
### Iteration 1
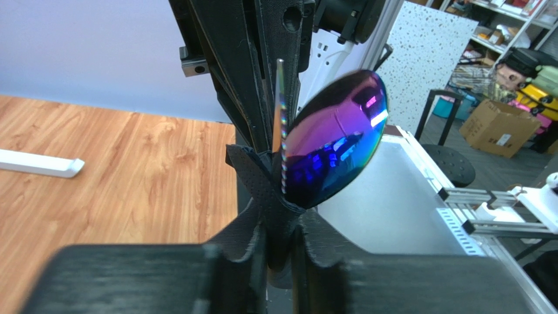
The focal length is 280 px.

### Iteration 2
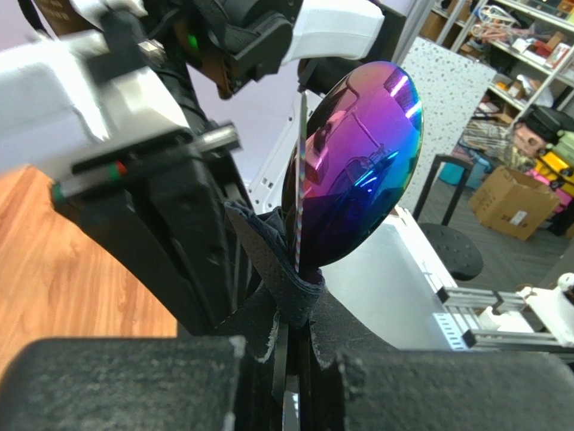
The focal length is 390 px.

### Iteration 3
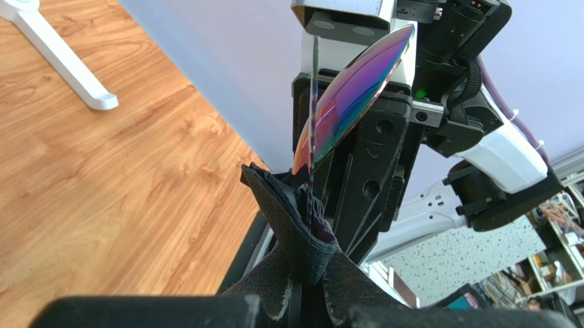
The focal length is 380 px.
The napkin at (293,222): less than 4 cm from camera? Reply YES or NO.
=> NO
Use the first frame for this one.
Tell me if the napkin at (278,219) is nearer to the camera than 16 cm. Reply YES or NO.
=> YES
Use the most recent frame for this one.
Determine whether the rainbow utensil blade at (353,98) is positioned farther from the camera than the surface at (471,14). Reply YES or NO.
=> NO
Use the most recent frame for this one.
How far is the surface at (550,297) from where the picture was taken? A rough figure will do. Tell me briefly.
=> Its depth is about 369 cm.
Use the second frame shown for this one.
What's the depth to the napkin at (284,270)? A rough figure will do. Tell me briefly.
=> That's 9 cm.
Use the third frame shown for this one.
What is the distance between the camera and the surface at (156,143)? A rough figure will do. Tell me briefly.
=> The camera is 62 cm from the surface at (156,143).
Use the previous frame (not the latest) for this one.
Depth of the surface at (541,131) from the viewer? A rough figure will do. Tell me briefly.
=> Maybe 363 cm.
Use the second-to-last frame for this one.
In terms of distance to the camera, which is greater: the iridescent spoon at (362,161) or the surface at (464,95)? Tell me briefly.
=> The surface at (464,95) is farther.
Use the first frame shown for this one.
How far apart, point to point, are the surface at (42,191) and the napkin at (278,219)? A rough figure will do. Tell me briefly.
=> 57 cm or so.
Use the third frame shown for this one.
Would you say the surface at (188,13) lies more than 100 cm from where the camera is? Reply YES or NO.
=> NO
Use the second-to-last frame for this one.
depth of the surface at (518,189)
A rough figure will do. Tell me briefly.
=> Roughly 304 cm.
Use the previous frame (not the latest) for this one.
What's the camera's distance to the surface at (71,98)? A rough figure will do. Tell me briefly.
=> It's roughly 10 cm from the lens.
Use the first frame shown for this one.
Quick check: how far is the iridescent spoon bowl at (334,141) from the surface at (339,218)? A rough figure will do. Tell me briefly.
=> Just about 55 cm.
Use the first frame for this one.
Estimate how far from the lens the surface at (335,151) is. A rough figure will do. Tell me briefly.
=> Somewhere near 9 cm.
